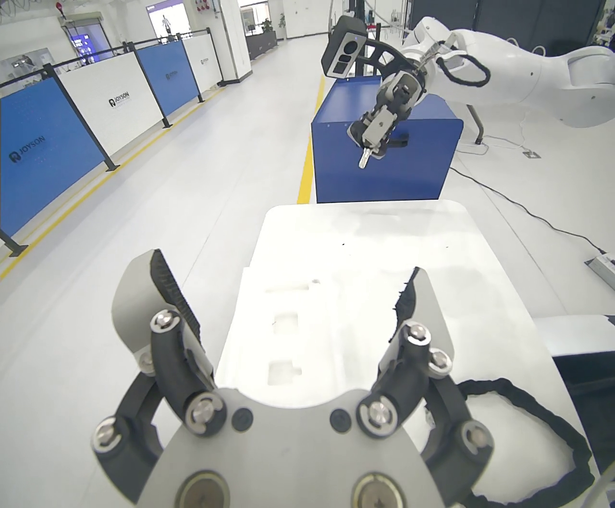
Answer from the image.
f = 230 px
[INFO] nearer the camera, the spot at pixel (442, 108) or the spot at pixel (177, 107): The spot at pixel (442, 108).
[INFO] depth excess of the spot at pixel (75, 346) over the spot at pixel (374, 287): 67.2 cm.
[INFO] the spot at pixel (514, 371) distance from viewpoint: 35.6 cm.
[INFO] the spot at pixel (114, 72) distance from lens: 272.4 cm.
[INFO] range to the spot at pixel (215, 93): 492.5 cm.
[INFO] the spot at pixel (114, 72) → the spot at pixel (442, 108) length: 397.5 cm.
